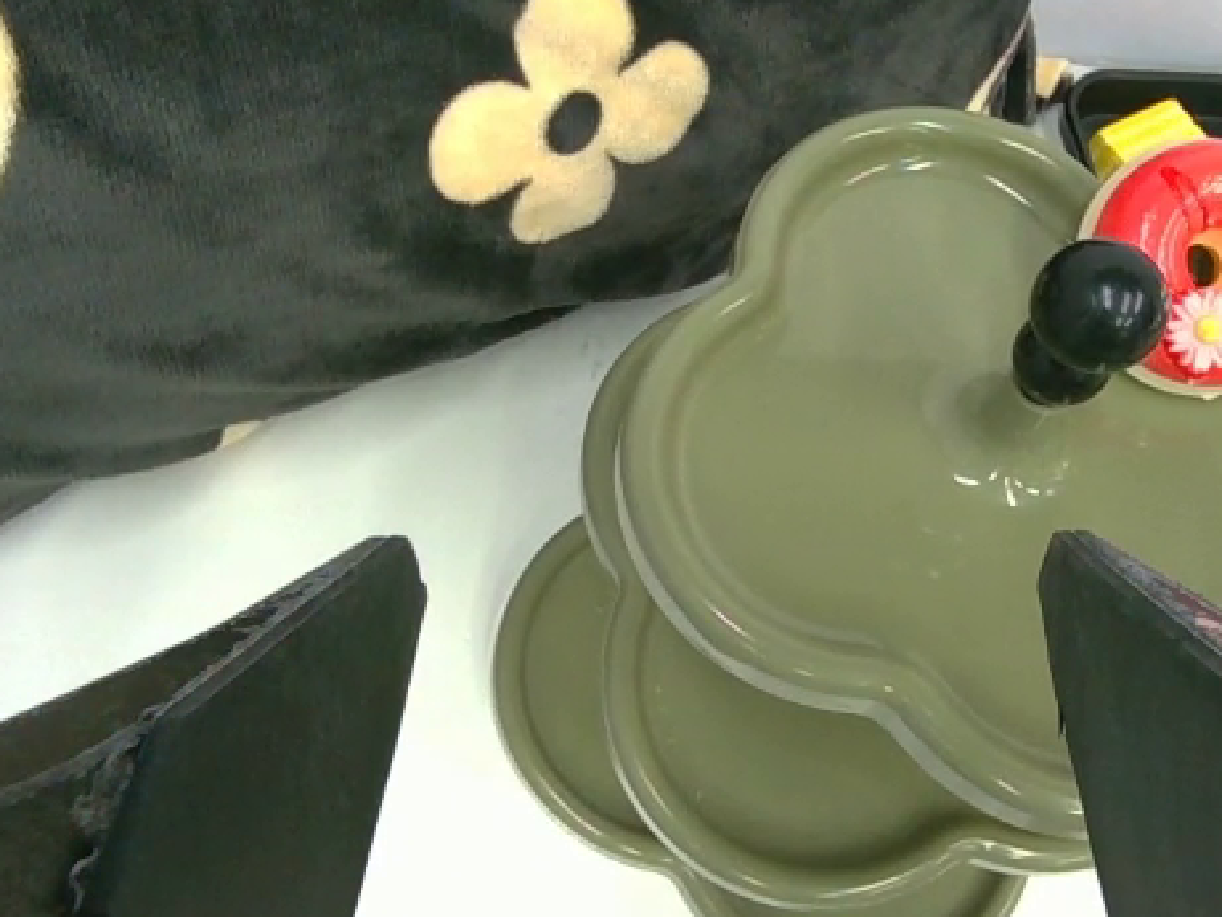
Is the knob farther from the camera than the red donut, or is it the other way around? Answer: red donut
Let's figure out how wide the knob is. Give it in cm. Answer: 2.7
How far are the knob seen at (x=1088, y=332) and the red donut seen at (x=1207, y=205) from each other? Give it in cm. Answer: 8.5
